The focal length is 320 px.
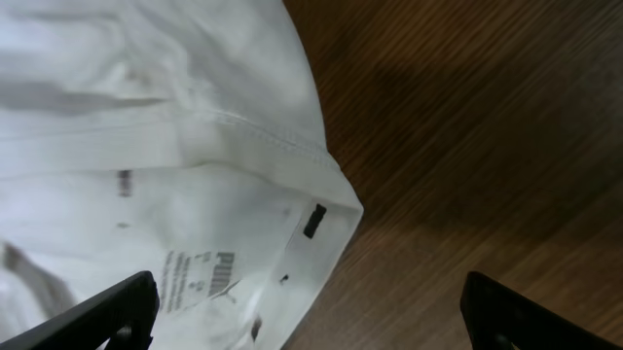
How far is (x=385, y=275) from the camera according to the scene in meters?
0.163

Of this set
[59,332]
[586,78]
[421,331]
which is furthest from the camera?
[421,331]

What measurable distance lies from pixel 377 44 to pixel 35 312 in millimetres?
230

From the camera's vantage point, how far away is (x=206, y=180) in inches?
5.92

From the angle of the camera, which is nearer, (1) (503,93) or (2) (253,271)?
(1) (503,93)

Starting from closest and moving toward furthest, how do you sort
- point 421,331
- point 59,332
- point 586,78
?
1. point 59,332
2. point 586,78
3. point 421,331

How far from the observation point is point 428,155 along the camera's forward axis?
0.152m

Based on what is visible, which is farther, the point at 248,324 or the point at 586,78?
the point at 248,324

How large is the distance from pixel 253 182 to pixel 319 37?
75mm

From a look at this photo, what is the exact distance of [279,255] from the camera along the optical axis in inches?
6.44

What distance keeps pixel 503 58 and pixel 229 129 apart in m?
0.129

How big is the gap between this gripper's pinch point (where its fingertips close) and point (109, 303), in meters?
0.052

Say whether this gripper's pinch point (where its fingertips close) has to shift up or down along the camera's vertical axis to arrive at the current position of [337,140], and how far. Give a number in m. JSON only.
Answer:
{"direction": "up", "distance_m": 0.051}

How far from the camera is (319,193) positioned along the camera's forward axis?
154 mm

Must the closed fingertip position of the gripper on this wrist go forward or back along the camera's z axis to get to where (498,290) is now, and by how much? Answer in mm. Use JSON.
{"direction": "back", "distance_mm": 17}

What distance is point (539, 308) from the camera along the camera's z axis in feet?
0.228

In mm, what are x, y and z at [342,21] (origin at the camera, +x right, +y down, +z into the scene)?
(14, -72, 146)

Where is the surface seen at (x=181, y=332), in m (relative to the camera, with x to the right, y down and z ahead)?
(-0.072, 0.086, 0.172)

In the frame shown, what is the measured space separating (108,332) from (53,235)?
126 millimetres

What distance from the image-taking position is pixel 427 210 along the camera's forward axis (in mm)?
156

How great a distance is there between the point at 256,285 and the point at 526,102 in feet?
0.522

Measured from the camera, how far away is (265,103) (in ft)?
0.485

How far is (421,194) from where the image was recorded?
0.155 metres

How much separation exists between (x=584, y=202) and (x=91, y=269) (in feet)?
0.829

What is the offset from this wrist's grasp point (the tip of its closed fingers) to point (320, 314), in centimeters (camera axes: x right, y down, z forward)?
(0.6, 4.1, 7.5)

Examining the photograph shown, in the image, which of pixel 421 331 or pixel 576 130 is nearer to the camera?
pixel 576 130

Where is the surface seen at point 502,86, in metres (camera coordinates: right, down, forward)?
(0.087, -0.041, 0.144)
